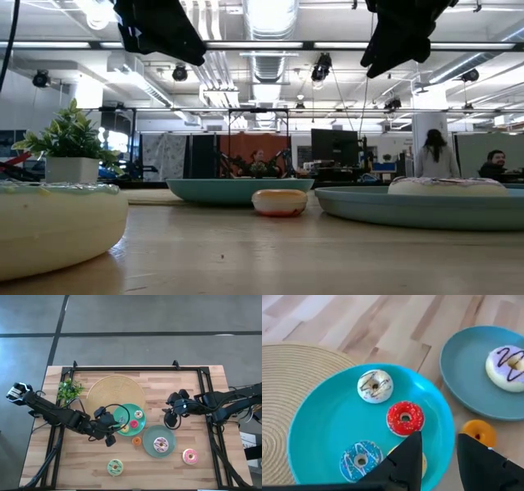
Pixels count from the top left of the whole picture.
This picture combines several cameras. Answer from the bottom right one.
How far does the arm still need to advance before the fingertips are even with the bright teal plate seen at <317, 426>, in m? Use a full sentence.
Moving straight along its axis, the tool tip reaches the level of the bright teal plate seen at <317, 426> after 0.148 m.
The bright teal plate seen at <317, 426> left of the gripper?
yes
